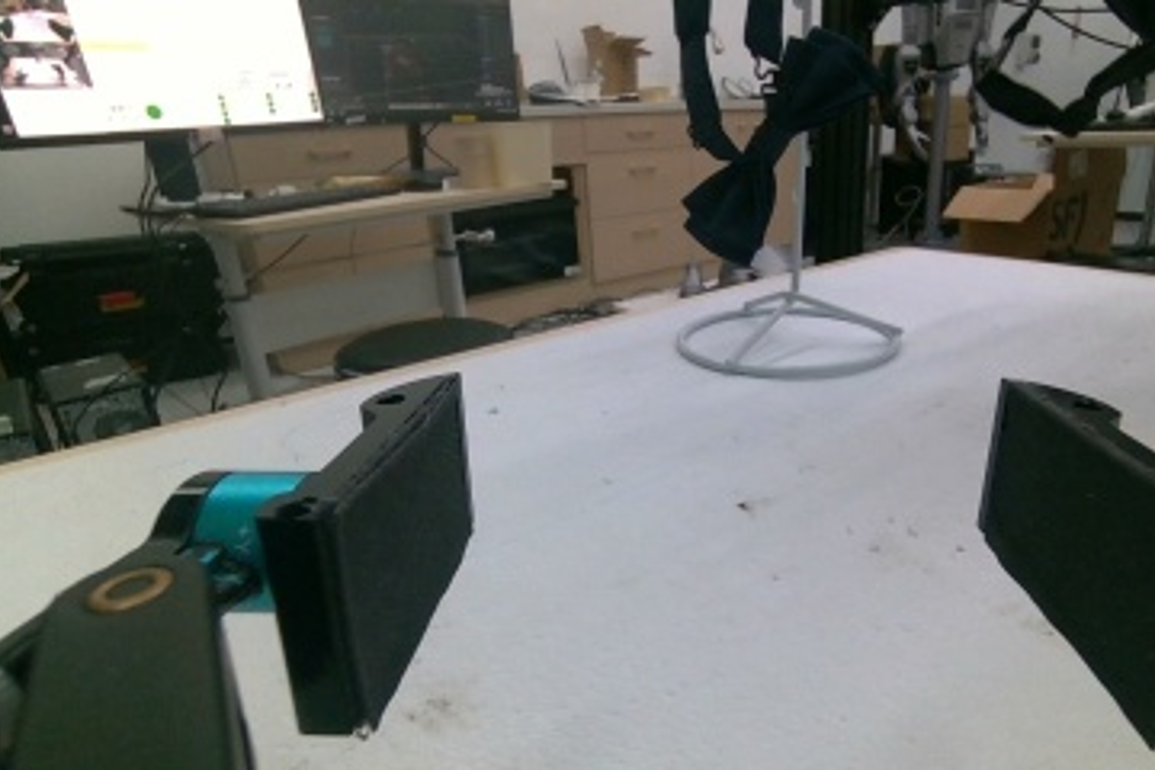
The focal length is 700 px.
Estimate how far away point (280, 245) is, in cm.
232.3
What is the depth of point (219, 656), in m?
0.050
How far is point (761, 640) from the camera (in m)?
0.187
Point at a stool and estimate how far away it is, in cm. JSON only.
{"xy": [405, 344], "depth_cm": 121.9}
